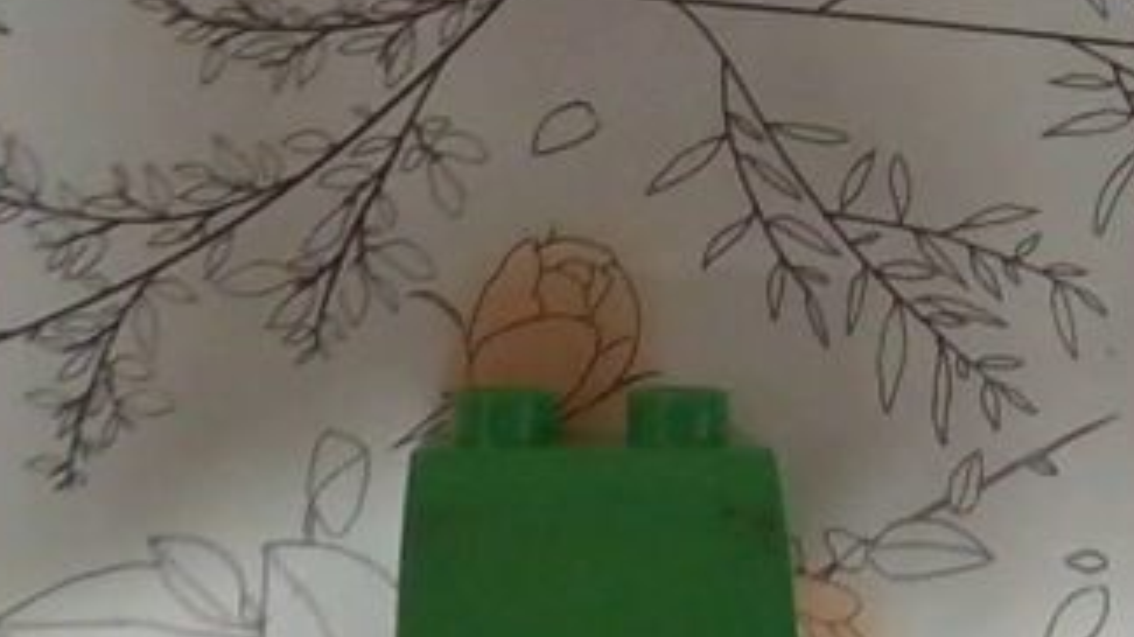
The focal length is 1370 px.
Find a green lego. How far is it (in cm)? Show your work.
Pixel: (596, 593)
Edge pixels: (400, 612), (792, 612)
Span in the image = 792 - 400 = 392 px
Physical span ≈ 3.1 cm
Depth = focal length × physical span / span in the image = 1370 × 3.1 / 392 = 10.8 cm
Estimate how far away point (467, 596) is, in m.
0.108
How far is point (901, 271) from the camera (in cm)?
13.4
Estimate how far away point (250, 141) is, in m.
0.129
